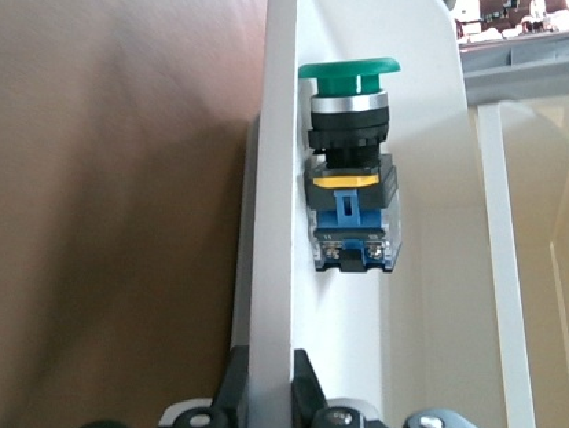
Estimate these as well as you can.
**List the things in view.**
push-button switch, white bins, gripper fingers, brown surface

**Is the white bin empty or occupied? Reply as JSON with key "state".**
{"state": "occupied"}

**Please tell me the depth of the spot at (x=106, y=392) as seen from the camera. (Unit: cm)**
Estimated at 21.3 cm.

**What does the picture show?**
A gripper's view of a push-button switch lying in a white bin, with a brown surface to the left.

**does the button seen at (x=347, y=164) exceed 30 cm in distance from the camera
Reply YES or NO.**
NO

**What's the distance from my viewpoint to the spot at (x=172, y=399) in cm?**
The depth is 25.5 cm.

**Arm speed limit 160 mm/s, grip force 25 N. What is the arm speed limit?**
160 mm/s

